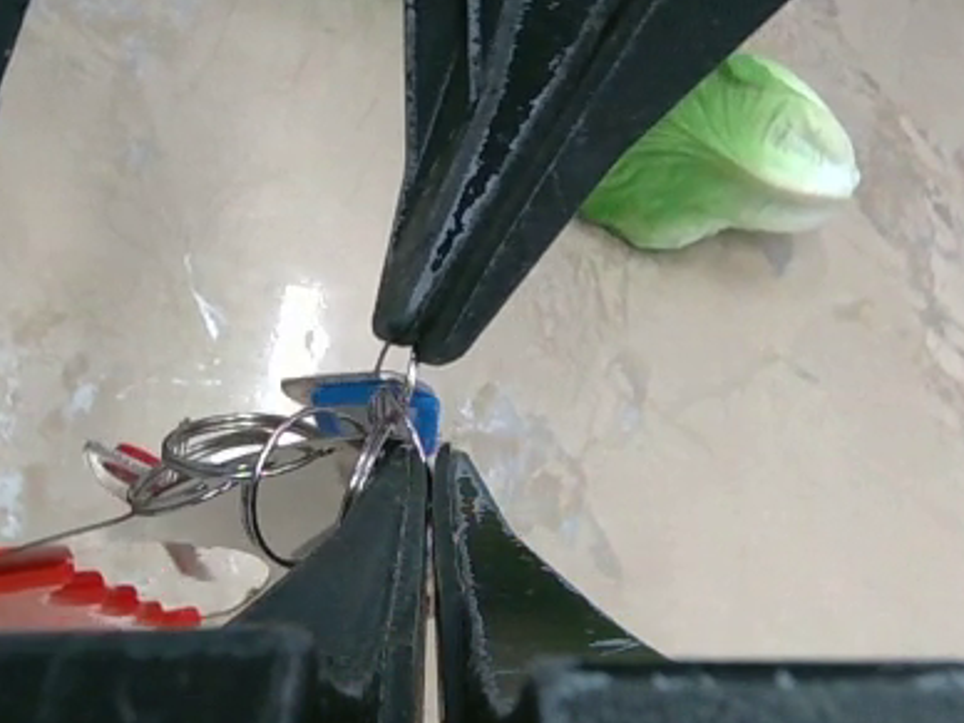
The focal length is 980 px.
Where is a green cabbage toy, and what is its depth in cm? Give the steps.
Position in the image: (734, 155)
Opposite edges: (657, 250), (818, 99)
Span in the image = sqrt((818 - 657)**2 + (250 - 99)**2) = 221 px
Real span ~ 12.2 cm
Distance = focal length * real span / span in the image = 980 * 12.2 / 221 = 54.1 cm
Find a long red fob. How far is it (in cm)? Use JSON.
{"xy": [43, 592], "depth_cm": 17.4}
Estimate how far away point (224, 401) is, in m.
0.452
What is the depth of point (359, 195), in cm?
52.4
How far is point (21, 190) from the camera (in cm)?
45.9
